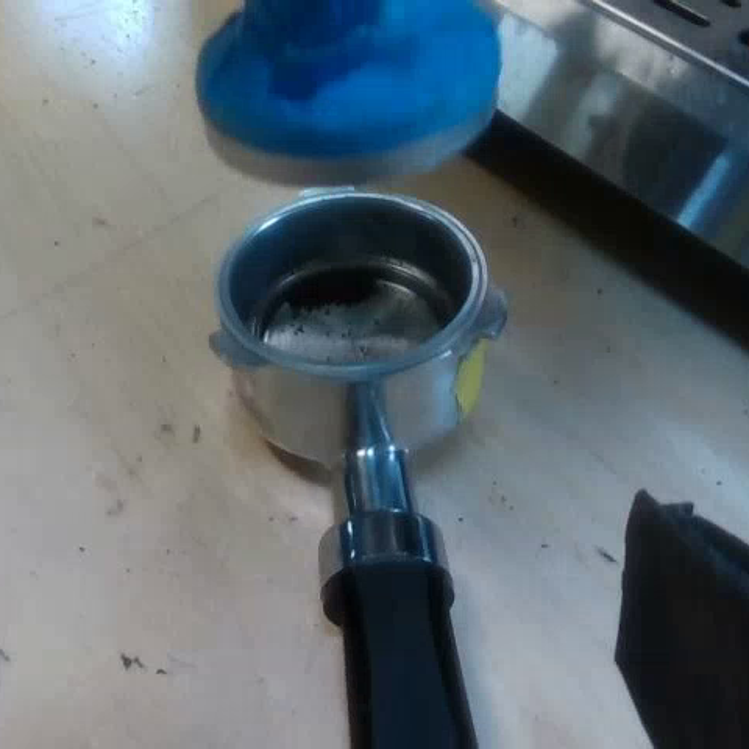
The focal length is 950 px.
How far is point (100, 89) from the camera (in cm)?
30.8
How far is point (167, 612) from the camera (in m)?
0.199
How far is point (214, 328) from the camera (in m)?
0.248
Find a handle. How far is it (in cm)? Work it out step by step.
Pixel: (390, 604)
Edges: (346, 666), (455, 650)
Span in pixels = √((455 − 346)² + (666 − 650)²) = 110 px
Real span ≈ 2.0 cm
Distance from the camera = focal length × real span / span in pixels = 950 × 2.0 / 110 = 17.3 cm
